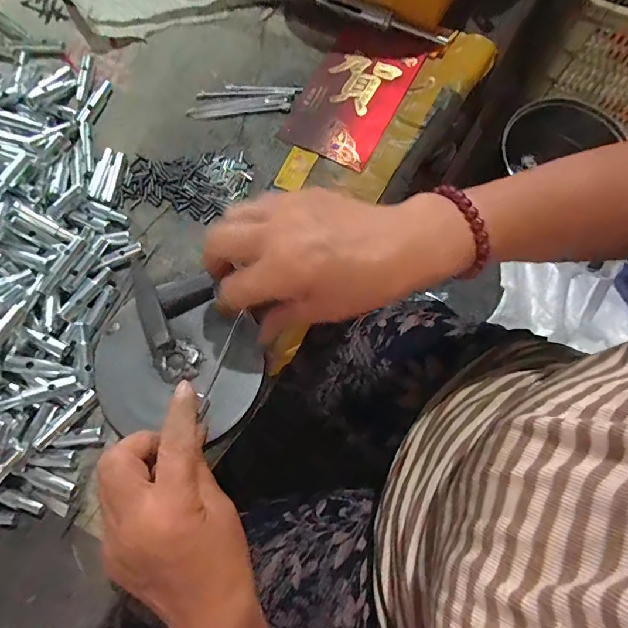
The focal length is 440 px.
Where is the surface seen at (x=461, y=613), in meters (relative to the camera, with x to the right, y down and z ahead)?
(0.088, 0.180, 0.263)

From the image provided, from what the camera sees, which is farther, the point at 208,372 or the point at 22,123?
the point at 22,123

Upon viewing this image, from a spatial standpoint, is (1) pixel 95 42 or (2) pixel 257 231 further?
(1) pixel 95 42

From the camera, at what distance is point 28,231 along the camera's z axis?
34.8 centimetres

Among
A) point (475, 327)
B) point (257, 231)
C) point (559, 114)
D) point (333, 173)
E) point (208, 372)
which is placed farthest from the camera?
point (559, 114)

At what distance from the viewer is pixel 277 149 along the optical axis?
0.396 metres

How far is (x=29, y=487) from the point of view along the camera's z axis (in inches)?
12.52

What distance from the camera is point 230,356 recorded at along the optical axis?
0.336 metres

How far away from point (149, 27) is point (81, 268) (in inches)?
10.54

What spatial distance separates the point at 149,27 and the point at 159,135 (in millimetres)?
127

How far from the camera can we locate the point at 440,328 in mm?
528

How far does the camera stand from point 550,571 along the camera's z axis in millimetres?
228

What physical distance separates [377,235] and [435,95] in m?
0.227

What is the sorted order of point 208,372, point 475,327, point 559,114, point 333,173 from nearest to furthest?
point 208,372
point 333,173
point 475,327
point 559,114

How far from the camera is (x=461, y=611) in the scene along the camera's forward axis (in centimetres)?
26.3

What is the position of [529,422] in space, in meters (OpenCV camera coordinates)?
(0.134, 0.068, 0.273)

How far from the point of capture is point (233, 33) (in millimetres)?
444

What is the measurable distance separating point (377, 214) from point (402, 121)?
6.85 inches

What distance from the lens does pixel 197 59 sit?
430 mm

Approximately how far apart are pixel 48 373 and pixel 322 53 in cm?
37.7

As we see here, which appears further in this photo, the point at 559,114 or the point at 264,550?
the point at 559,114

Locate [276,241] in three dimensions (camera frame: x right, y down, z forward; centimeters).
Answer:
(-2.3, -4.4, 26.2)

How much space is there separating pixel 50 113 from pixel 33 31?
4.46 inches
